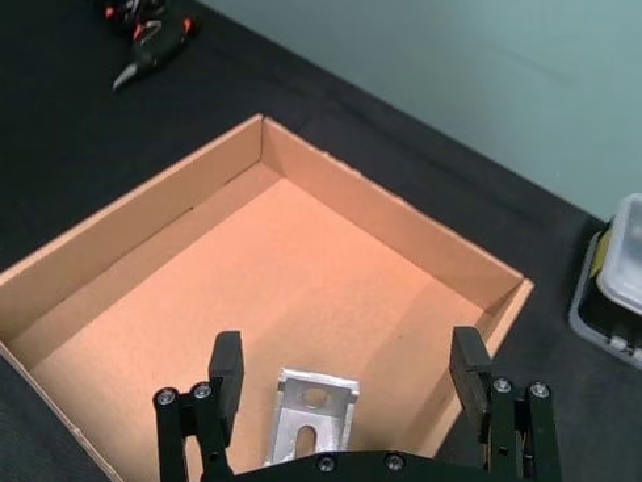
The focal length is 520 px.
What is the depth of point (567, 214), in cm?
37.7
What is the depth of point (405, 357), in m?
0.28
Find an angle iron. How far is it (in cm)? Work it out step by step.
Location: (313, 415)
Edge pixels: (273, 416), (351, 429)
Size in pixels = √((351 − 273)² + (429 − 416)²) = 79 px
True size ≈ 3.7 cm
Distance from the camera = focal length × true size ÷ size in pixels = 520 × 3.7 ÷ 79 = 24.4 cm
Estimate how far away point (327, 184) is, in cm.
34.2
